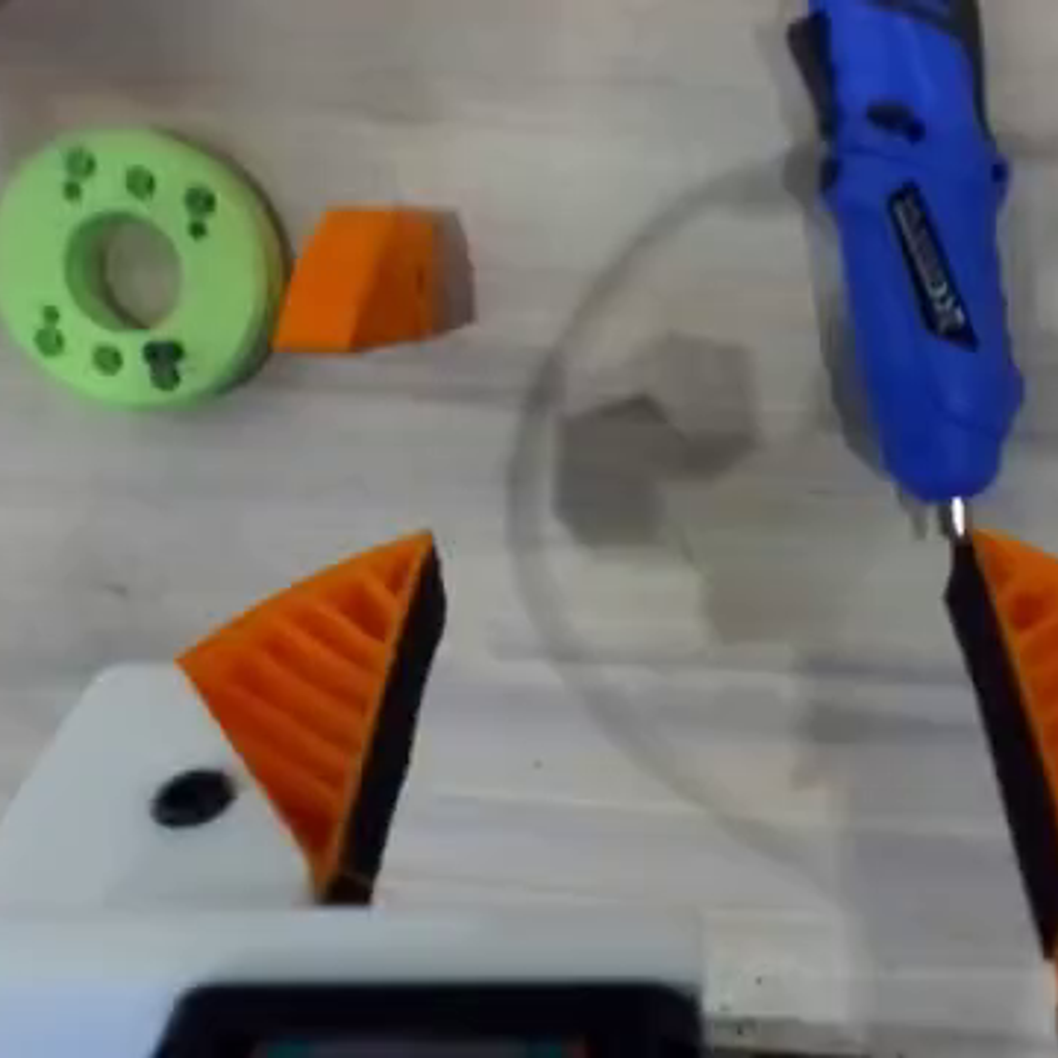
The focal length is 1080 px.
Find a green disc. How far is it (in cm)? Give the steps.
Position in the image: (121, 174)
Edges: (138, 130), (138, 407)
Apparent span = 407 - 130 = 277 px
True span: about 8.5 cm
Depth = focal length * true span / apparent span = 1080 * 8.5 / 277 = 33.1 cm
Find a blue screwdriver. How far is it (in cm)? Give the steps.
Position in the image: (886, 54)
Edges: (845, 276), (997, 244)
Apparent span = sqrt((997 - 845)^2 + (276 - 244)^2) = 155 px
True span: about 4.5 cm
Depth = focal length * true span / apparent span = 1080 * 4.5 / 155 = 31.4 cm
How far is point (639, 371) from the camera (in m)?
0.36
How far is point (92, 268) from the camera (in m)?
0.35
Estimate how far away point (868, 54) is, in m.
0.30
